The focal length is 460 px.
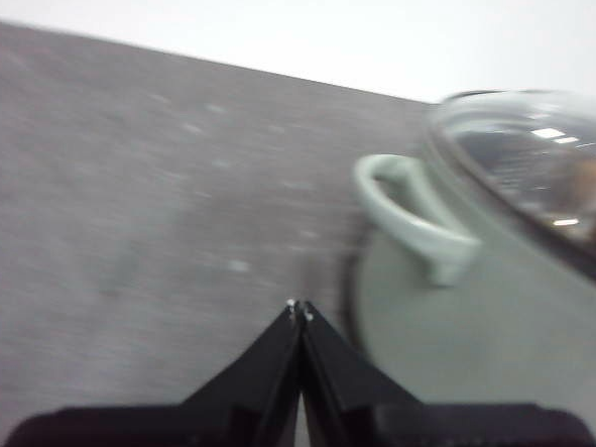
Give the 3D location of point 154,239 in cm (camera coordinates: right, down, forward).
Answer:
(-10.5, 1.2, 33.7)

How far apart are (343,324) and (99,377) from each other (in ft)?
0.491

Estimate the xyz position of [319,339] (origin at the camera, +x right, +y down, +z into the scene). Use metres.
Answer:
(0.005, 0.027, 0.105)

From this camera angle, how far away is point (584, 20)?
744 mm

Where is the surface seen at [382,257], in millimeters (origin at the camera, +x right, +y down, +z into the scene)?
(47, 19, 254)

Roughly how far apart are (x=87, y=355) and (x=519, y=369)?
0.210 metres

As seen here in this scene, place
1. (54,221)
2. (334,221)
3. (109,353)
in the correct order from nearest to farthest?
1. (109,353)
2. (54,221)
3. (334,221)

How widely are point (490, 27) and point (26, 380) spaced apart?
0.786 metres

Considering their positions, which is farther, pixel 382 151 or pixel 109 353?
pixel 382 151

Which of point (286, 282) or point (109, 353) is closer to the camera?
point (109, 353)

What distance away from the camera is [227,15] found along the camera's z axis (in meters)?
0.696

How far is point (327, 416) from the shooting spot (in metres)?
0.083

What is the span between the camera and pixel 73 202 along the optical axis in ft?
1.160

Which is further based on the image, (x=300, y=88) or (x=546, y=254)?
(x=300, y=88)

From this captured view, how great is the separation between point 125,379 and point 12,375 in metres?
0.053

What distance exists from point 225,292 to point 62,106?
31.7 cm

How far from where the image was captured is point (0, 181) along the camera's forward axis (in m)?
0.355

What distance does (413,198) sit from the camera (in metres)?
0.218

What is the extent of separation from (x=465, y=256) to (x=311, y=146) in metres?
0.370

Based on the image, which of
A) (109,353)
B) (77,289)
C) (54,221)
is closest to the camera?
(109,353)

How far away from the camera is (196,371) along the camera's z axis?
9.90 inches

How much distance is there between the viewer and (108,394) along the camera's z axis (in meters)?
0.230

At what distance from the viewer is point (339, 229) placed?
1.315ft
